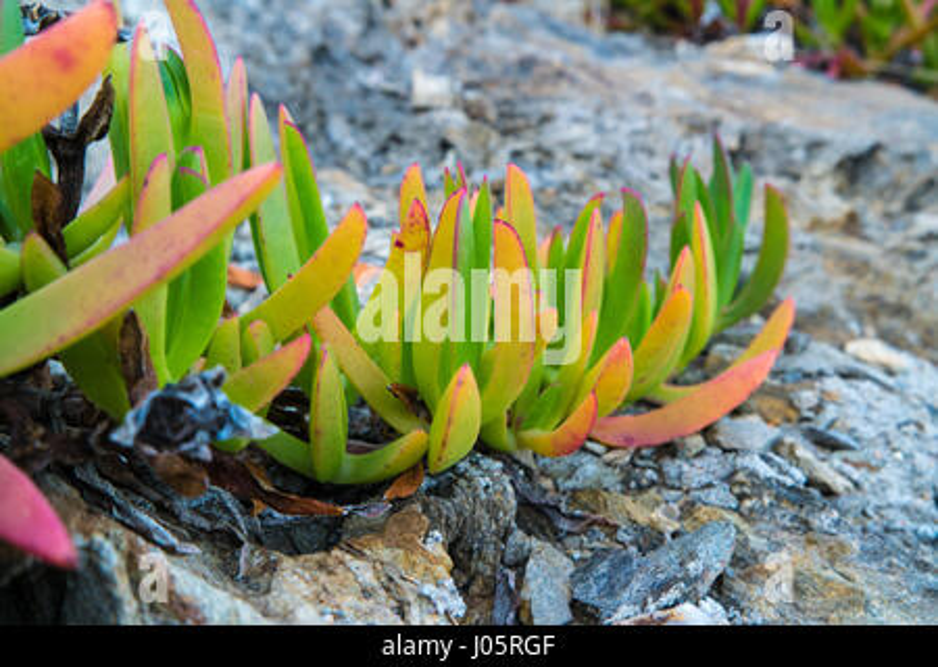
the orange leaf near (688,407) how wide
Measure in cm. My estimate is 1.4 centimeters.
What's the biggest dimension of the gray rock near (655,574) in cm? 5.9 centimeters.
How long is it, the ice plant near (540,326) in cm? I'd say 20.5 centimeters.
